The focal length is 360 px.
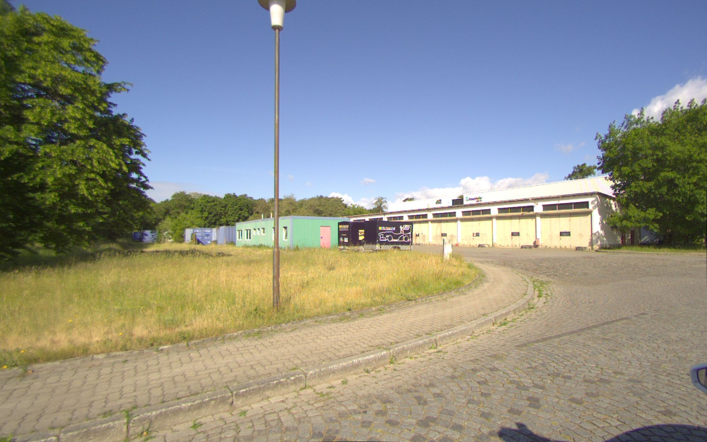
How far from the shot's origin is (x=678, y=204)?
3249cm

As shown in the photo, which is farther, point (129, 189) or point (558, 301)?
point (129, 189)

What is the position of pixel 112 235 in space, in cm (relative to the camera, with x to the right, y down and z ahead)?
(-2962, 135, 4402)

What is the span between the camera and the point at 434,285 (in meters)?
8.90

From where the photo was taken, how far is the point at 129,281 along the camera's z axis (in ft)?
30.7

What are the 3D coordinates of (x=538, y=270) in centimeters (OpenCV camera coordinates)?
(763, 189, 1518)

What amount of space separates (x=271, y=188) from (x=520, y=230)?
43.2 meters

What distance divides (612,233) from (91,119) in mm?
45337

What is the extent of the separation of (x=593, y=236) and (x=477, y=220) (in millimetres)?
14749

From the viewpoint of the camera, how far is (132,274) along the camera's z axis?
1005 centimetres

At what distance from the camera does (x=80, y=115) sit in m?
12.4

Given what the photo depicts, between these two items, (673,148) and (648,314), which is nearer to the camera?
(648,314)

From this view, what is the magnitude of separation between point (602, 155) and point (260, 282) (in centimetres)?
4156

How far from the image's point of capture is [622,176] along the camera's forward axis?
33.1 metres

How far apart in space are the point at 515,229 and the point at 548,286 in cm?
3628

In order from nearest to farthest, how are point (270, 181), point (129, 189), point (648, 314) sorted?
point (270, 181) → point (648, 314) → point (129, 189)

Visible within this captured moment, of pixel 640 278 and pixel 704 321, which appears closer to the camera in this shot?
pixel 704 321

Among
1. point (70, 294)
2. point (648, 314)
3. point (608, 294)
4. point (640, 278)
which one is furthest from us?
point (640, 278)

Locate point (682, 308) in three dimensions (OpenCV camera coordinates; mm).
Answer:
(6543, 1626, 7274)

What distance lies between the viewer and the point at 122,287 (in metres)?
7.90

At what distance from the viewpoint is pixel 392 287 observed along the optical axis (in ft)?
27.3

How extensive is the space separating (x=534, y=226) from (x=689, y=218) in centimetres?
1339

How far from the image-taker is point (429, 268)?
34.5ft
